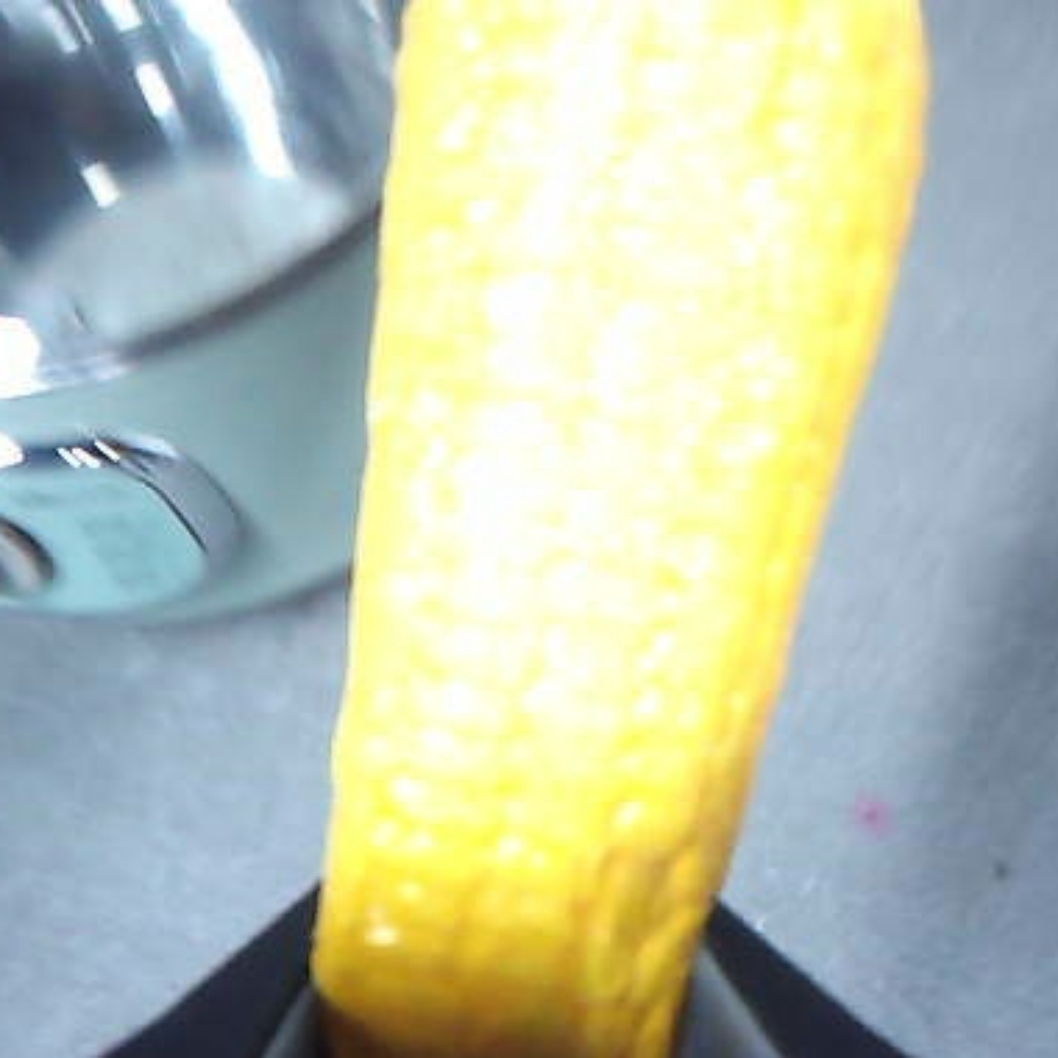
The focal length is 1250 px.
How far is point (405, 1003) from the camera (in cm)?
11.9
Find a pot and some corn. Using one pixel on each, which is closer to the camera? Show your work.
Pot: at (79, 416), depth ≈ 27.6 cm
Corn: at (583, 613), depth ≈ 10.5 cm
Compare the depths: 10.5 < 27.6
Answer: corn
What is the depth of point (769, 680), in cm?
11.2
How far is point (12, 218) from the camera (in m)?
0.418
